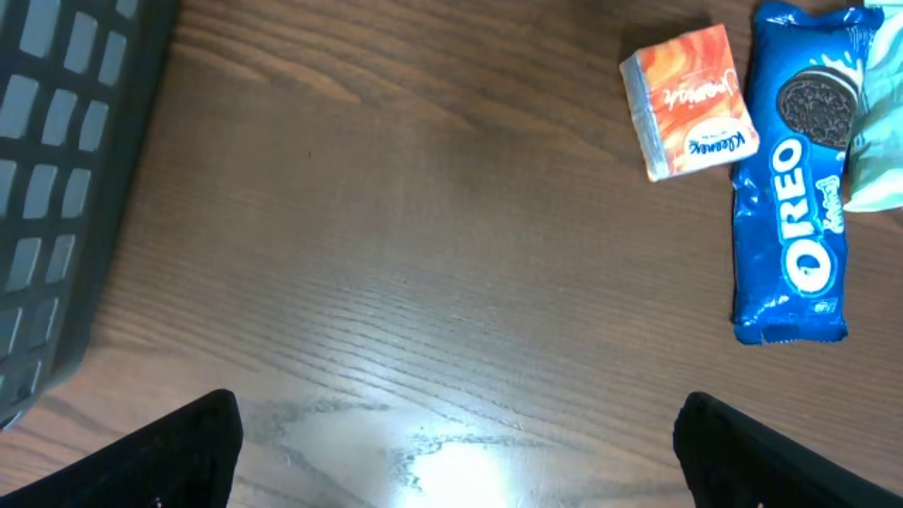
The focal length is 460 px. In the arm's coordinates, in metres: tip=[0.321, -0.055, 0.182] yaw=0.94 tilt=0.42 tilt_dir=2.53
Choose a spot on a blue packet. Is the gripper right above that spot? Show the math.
Blue packet: at (810, 48)
Spot straight below the gripper: (456, 297)
Gap right in the picture ≈ 0.190 m
Gap up in the picture ≈ 0.142 m
Picture right, in the arm's axes = (cos(yaw), sin(yaw)) = (cos(0.94), sin(0.94)) = (0.590, 0.808)
Picture up, in the arm's axes = (-sin(yaw), cos(yaw)) = (-0.808, 0.590)
Move = gap right × picture right + gap up × picture up = 0.190 × (0.590, 0.808) + 0.142 × (-0.808, 0.590) = (-0.003, 0.237) m
Target = tip + move = (0.321, -0.055) + (-0.003, 0.237) = (0.318, 0.182) m
Distance to move = √((-0.003)² + 0.237²) = 0.237 m
Lined up (within 0.02 m)? 0.237 ≥ 0.02, so no
